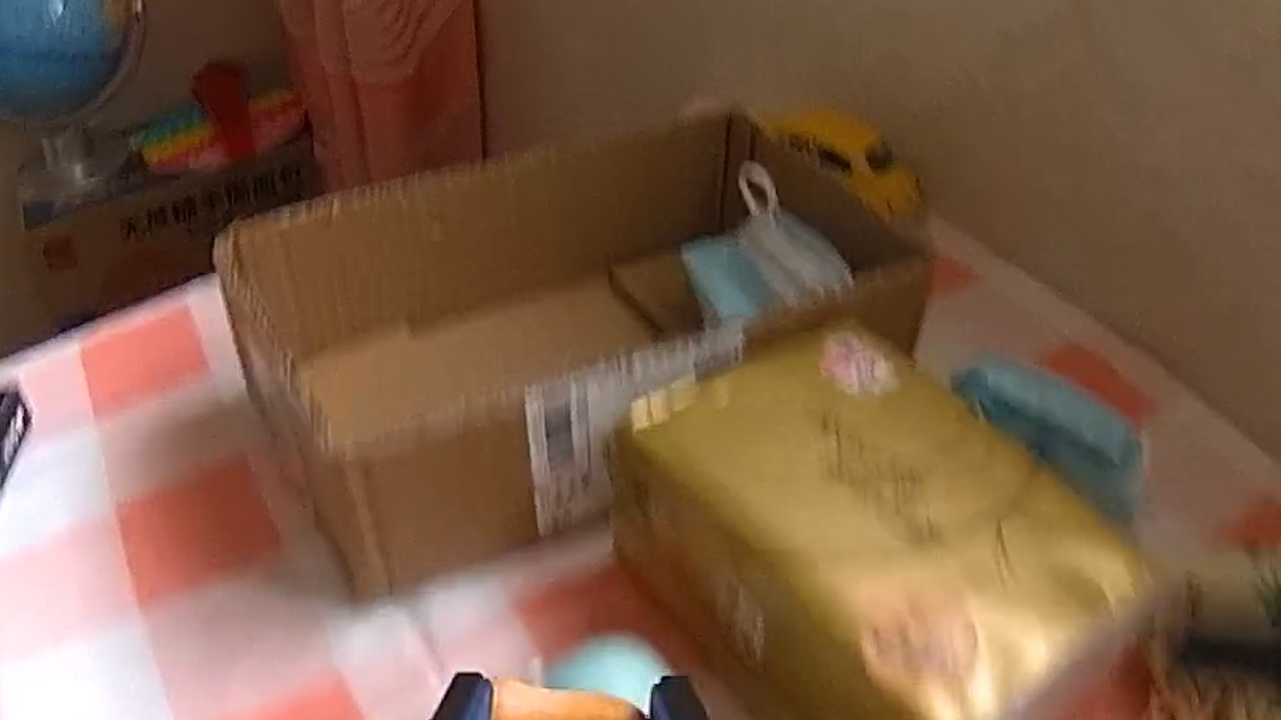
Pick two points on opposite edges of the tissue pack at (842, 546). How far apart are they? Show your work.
Physical size ~ 10.4 cm
Opposite edges: (713, 658), (986, 423)
Size in the image = sqrt((986 - 713)**2 + (658 - 423)**2) = 360 px
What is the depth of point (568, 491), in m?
0.308
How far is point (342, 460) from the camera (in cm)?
25.8
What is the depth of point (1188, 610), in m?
0.259
